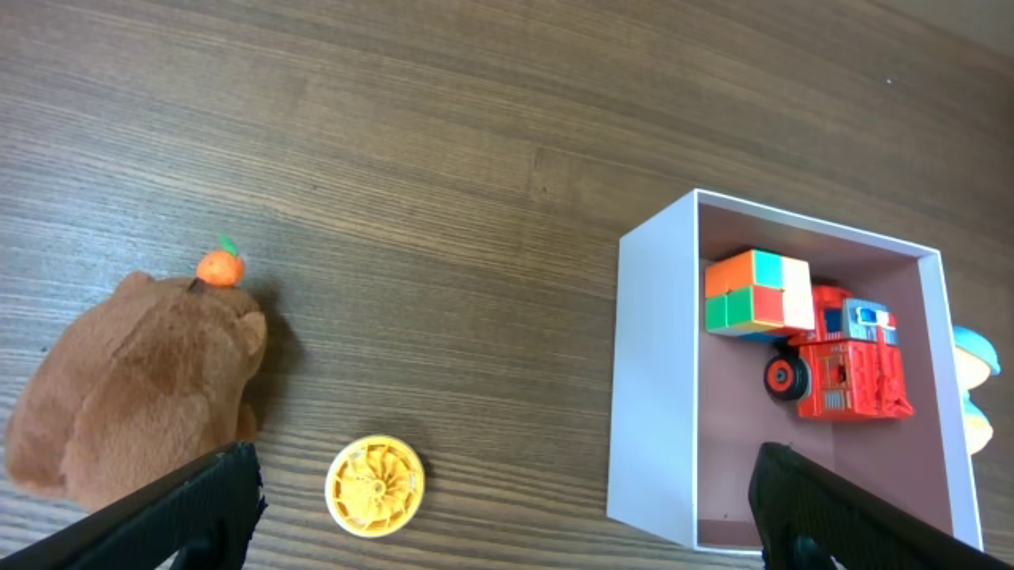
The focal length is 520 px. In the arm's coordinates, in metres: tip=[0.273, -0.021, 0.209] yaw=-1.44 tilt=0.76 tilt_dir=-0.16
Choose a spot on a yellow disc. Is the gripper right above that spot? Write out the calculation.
Yellow disc: pixel (374, 483)
Where the gripper would land: (404, 439)
Error right in the image ≈ -0.017 m
Error up in the image ≈ -0.022 m
Image right, in the arm's axes = (cos(yaw), sin(yaw)) = (cos(-1.44), sin(-1.44)) = (0.130, -0.991)
Image up, in the arm's axes = (-sin(yaw), cos(yaw)) = (0.991, 0.130)
Move = error right × image right + error up × image up = -0.017 × (0.130, -0.991) + (-0.022) × (0.991, 0.130) = (-0.024, 0.014) m
New position = tip + move = (0.273, -0.021) + (-0.024, 0.014) = (0.249, -0.007) m
Length of the move = √((-0.024)² + 0.014²) = 0.028 m
Lined up (within 0.02 m)? 0.028 ≥ 0.02, so no
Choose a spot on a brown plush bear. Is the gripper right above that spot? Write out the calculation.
Brown plush bear: pixel (129, 409)
Where the gripper would land: (404, 439)
Error right in the image ≈ -0.114 m
Error up in the image ≈ 0.012 m
Image right, in the arm's axes = (cos(yaw), sin(yaw)) = (cos(-1.44), sin(-1.44)) = (0.130, -0.991)
Image up, in the arm's axes = (-sin(yaw), cos(yaw)) = (0.991, 0.130)
Move = error right × image right + error up × image up = -0.114 × (0.130, -0.991) + 0.012 × (0.991, 0.130) = (-0.003, 0.115) m
New position = tip + move = (0.273, -0.021) + (-0.003, 0.115) = (0.270, 0.094) m
Length of the move = √((-0.003)² + 0.115²) = 0.115 m
Lined up (within 0.02 m)? 0.115 ≥ 0.02, so no
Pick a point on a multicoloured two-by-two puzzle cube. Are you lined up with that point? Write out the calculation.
Multicoloured two-by-two puzzle cube: pixel (758, 292)
Where the gripper would land: (404, 439)
Error right in the image ≈ 0.217 m
Error up in the image ≈ 0.094 m
Image right, in the arm's axes = (cos(yaw), sin(yaw)) = (cos(-1.44), sin(-1.44)) = (0.130, -0.991)
Image up, in the arm's axes = (-sin(yaw), cos(yaw)) = (0.991, 0.130)
Move = error right × image right + error up × image up = 0.217 × (0.130, -0.991) + 0.094 × (0.991, 0.130) = (0.121, -0.203) m
New position = tip + move = (0.273, -0.021) + (0.121, -0.203) = (0.394, -0.224) m
Length of the move = √(0.121² + (-0.203)²) = 0.236 m
Lined up (within 0.02 m)? 0.236 ≥ 0.02, so no
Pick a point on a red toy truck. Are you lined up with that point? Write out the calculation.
Red toy truck: pixel (835, 366)
Where the gripper would land: (404, 439)
Error right in the image ≈ 0.273 m
Error up in the image ≈ 0.048 m
Image right, in the arm's axes = (cos(yaw), sin(yaw)) = (cos(-1.44), sin(-1.44)) = (0.130, -0.991)
Image up, in the arm's axes = (-sin(yaw), cos(yaw)) = (0.991, 0.130)
Move = error right × image right + error up × image up = 0.273 × (0.130, -0.991) + 0.048 × (0.991, 0.130) = (0.083, -0.264) m
New position = tip + move = (0.273, -0.021) + (0.083, -0.264) = (0.356, -0.285) m
Length of the move = √(0.083² + (-0.264)²) = 0.277 m
Lined up (within 0.02 m)? 0.277 ≥ 0.02, so no
